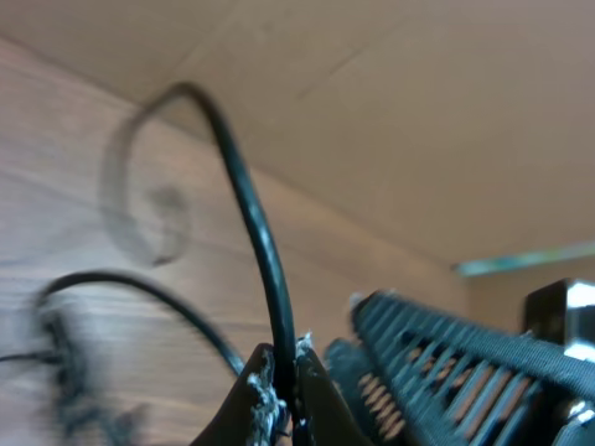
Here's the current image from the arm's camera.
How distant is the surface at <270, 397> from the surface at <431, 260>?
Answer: 97.3 cm.
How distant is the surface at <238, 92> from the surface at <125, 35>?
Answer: 15.0 cm.
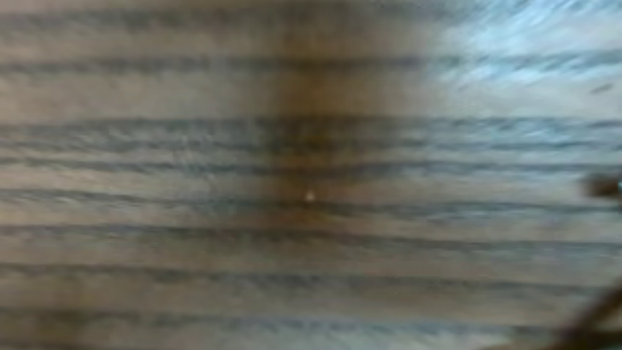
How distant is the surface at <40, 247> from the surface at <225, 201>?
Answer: 3.3 cm.
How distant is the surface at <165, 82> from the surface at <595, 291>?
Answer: 7.9 cm.
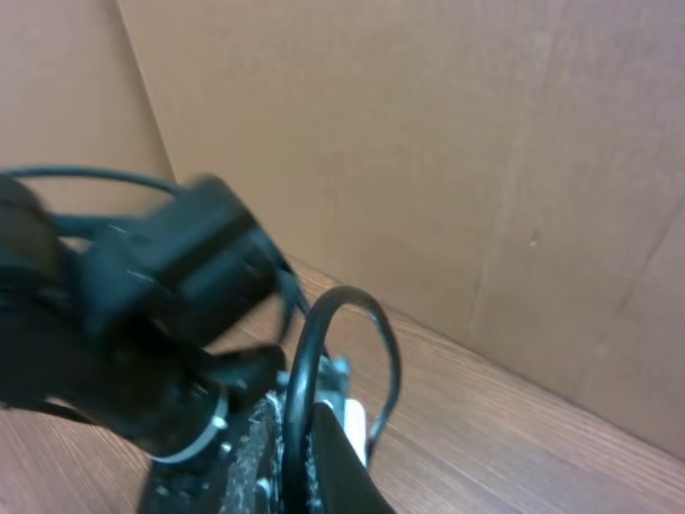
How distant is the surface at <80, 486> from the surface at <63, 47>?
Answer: 70.4 cm.
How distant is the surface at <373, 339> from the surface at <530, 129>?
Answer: 38.1 cm.
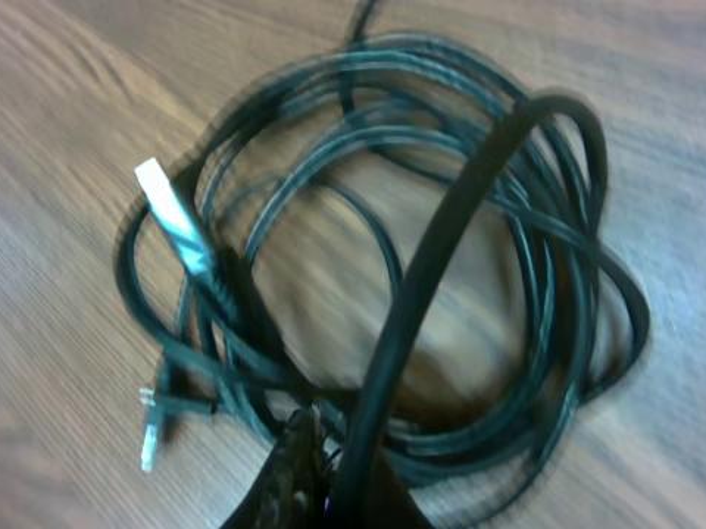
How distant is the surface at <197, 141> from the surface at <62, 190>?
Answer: 7.3 cm.
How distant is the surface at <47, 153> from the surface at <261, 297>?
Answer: 12.9 cm.
